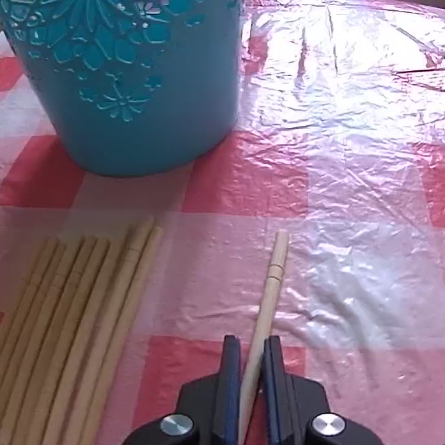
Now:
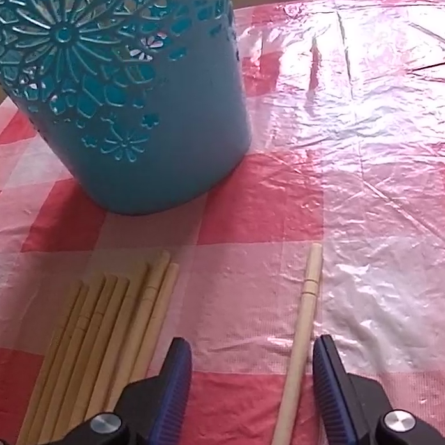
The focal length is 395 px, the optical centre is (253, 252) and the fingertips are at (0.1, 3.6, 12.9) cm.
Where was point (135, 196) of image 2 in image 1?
[120, 158]
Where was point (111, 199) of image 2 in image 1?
[93, 158]
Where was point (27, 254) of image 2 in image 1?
out of view
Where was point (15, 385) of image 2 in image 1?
out of view
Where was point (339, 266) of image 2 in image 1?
[322, 245]
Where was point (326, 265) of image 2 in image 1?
[310, 244]
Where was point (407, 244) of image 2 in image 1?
[387, 231]
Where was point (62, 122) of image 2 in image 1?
[63, 71]
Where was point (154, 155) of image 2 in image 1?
[148, 118]
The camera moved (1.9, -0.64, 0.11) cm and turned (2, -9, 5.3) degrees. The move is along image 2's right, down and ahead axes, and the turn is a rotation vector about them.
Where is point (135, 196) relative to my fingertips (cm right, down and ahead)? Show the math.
In image 1: (120, 158)
Lens distortion: too large to triangulate
Depth by eye ≈ 17.9 cm
Right of the camera ≈ -5.5 cm
Down from the camera ≈ -2.7 cm
From the fingertips = (right, down, depth) − fingertips = (-5.5, -2.7, 17.9) − (0.1, 3.6, 12.9) = (-5.6, -6.3, 5.0) cm
Between the fingers? no
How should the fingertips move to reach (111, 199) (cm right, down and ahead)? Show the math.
In image 1: (93, 158)
Lens distortion: too large to triangulate
Depth by eye ≈ 18.4 cm
Right of the camera ≈ -7.0 cm
Down from the camera ≈ -2.6 cm
From the fingertips = (right, down, depth) − fingertips = (-7.0, -2.6, 18.4) − (0.1, 3.6, 12.9) = (-7.1, -6.2, 5.5) cm
Between the fingers? no
